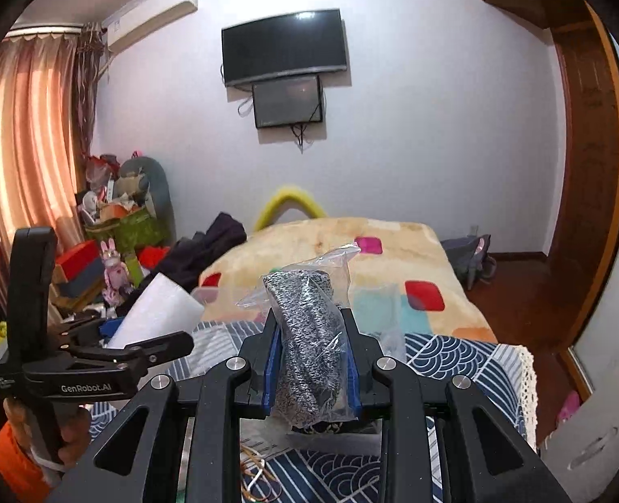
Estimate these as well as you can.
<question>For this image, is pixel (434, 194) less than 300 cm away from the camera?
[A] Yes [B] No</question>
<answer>A</answer>
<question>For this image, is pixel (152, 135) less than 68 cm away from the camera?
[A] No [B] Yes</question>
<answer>A</answer>
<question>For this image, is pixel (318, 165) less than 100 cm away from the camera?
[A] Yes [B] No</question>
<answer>B</answer>
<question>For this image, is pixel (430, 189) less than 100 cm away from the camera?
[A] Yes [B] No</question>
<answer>B</answer>
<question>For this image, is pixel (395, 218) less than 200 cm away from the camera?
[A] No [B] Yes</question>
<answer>B</answer>
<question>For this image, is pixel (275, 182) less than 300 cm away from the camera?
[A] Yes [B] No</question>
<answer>A</answer>
